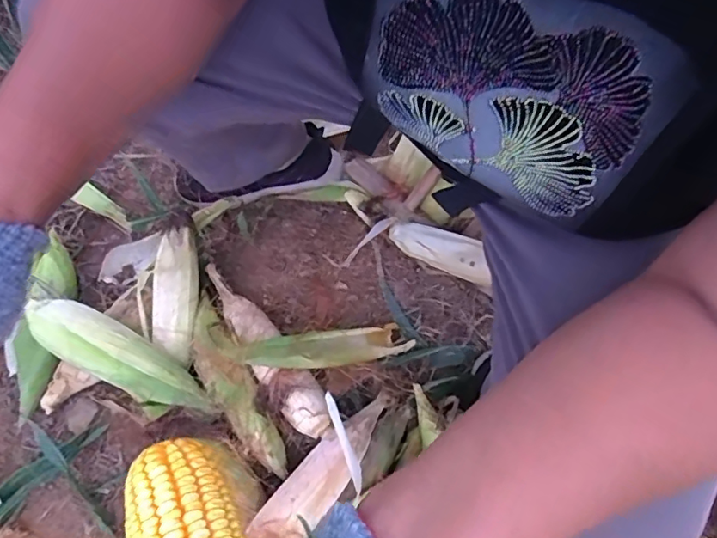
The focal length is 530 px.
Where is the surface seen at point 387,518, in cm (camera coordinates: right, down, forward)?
(1.3, 11.2, 23.7)

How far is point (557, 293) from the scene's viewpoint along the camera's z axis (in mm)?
375

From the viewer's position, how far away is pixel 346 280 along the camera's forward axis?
2.541 feet

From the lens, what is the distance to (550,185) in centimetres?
31.8

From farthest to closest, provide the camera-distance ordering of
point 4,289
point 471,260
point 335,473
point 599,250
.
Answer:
point 471,260, point 335,473, point 599,250, point 4,289

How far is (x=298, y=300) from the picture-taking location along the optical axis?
770mm

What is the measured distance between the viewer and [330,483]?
623 mm

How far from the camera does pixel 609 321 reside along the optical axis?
0.276 metres

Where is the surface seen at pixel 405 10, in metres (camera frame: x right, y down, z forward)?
(0.023, -0.129, 0.265)

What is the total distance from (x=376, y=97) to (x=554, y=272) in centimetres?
18.1

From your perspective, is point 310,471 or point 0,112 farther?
point 310,471

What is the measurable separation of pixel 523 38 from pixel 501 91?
0.038 meters

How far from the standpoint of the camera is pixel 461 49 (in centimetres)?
28.0

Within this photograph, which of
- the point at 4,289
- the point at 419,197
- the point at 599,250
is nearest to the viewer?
the point at 4,289

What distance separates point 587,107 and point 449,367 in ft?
1.827

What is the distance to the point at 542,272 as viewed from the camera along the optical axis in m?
0.398

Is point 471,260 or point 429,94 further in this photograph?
point 471,260

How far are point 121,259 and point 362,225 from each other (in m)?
0.364

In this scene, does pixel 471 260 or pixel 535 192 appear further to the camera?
pixel 471 260

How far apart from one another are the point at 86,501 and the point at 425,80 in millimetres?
703

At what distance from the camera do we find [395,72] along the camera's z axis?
0.997ft

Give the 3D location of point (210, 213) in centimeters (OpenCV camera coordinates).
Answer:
(-20.7, -7.7, 73.8)

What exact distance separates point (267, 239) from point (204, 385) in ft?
0.771
